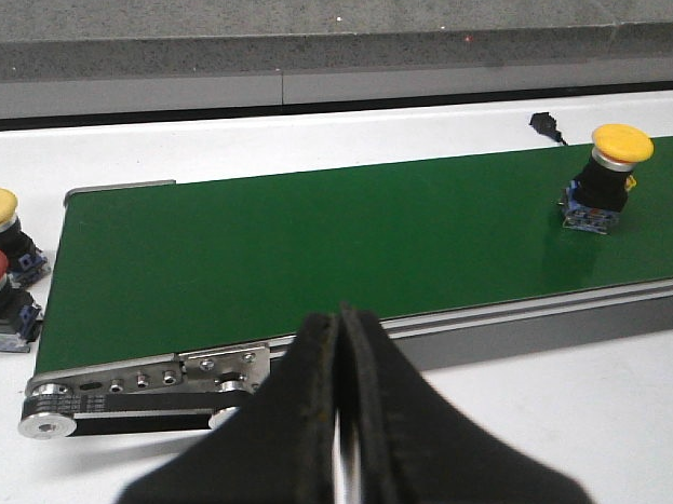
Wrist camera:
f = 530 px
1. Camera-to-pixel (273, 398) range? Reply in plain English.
Relative to the camera, pixel (273, 398) sits at a depth of 8 centimeters.
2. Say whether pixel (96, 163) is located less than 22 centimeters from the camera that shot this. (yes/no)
no
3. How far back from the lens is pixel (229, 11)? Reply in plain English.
The camera sees pixel (229, 11) at a depth of 56 centimeters.
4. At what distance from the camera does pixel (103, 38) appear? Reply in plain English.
From the viewpoint of this photo, pixel (103, 38) is 50 centimeters away.
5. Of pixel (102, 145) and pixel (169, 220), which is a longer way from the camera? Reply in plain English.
Of the two, pixel (102, 145) and pixel (169, 220), the farther is pixel (102, 145).
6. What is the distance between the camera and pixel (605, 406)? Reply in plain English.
The estimated depth of pixel (605, 406) from the camera is 39 centimeters.
